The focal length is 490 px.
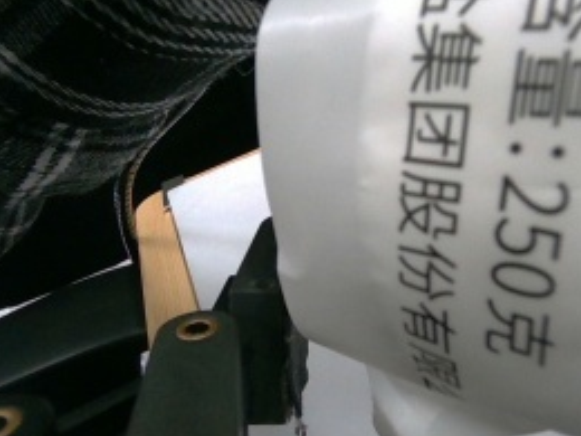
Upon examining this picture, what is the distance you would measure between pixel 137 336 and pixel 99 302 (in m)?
0.053

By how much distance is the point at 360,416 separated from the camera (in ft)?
0.647

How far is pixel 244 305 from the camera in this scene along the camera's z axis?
0.298ft

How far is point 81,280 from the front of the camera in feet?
1.438

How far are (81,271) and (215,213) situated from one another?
15.1 cm

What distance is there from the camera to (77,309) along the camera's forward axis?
0.384 metres

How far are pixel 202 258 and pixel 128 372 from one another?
0.344 feet

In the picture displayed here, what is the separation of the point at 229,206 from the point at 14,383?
18.2 cm

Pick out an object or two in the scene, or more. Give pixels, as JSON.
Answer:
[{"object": "bag", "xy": [570, 175]}]

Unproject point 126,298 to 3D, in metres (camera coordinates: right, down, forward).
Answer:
(-0.120, 0.060, 0.378)

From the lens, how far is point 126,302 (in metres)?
0.375

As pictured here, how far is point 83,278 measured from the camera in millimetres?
440

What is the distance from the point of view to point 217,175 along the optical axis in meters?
0.409

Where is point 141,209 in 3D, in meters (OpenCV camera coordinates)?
(-0.129, -0.008, 0.450)

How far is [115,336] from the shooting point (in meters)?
0.351
